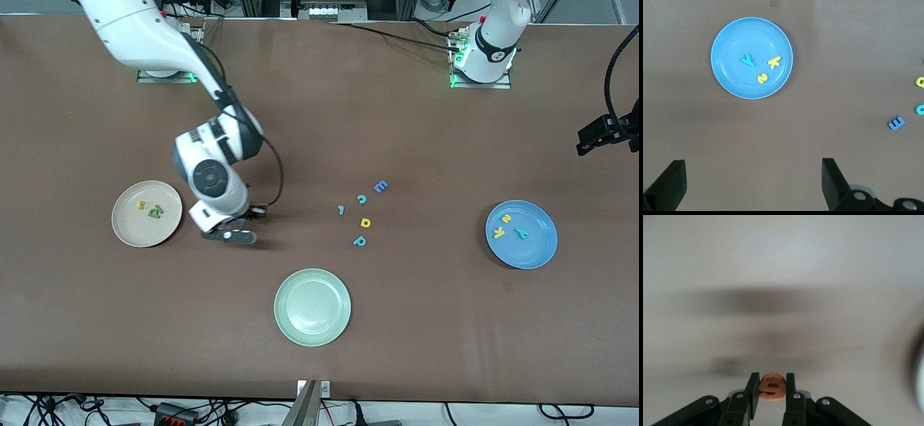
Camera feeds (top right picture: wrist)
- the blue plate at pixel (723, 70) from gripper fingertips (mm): 428
